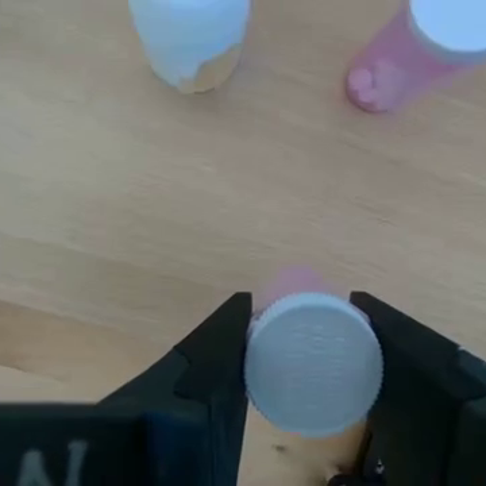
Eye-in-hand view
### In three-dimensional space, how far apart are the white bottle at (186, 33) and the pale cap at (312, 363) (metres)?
Roughly 0.087 m.

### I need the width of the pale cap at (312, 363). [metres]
Roughly 0.025 m.

